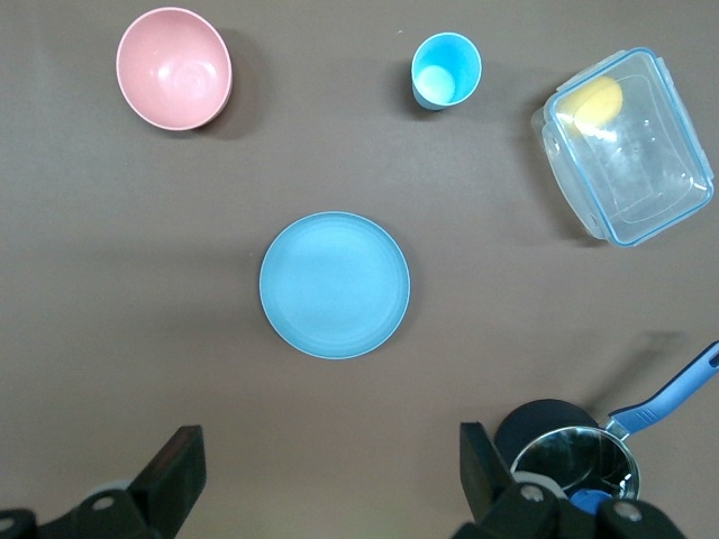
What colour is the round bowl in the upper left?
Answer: Light pink
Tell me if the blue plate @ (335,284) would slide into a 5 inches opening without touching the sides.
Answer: Nope.
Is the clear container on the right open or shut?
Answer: It is shut, with its clear lid on.
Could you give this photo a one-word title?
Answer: Kitchenware
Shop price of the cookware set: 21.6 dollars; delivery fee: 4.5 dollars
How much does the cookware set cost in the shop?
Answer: The cookware set costs 21.6 dollars.
